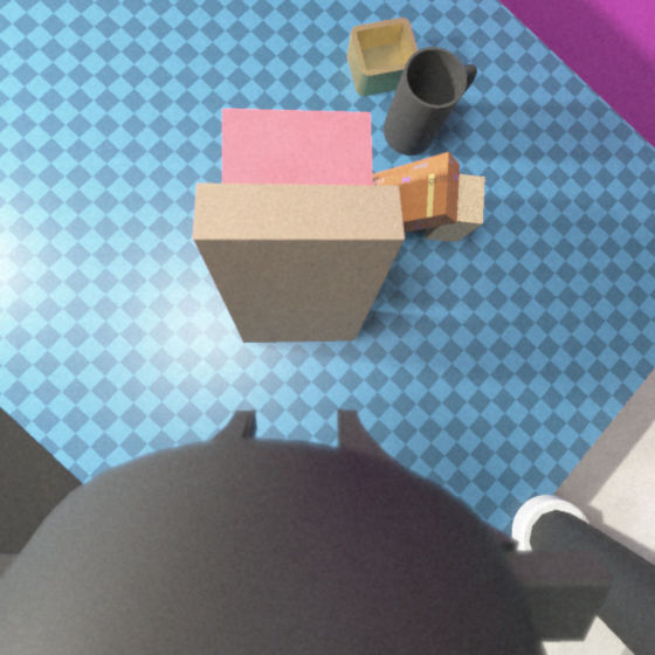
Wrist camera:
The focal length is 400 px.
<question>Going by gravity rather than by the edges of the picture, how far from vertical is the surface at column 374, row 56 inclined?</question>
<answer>90 degrees</answer>
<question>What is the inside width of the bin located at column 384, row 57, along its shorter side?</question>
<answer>2.0 inches</answer>
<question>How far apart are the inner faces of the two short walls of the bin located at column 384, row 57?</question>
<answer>2.4 inches</answer>
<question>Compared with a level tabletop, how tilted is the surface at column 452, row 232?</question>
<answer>90 degrees</answer>
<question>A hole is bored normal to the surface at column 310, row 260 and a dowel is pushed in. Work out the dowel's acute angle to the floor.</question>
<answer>13 degrees</answer>
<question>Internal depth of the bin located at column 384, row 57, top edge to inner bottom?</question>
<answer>1.2 inches</answer>
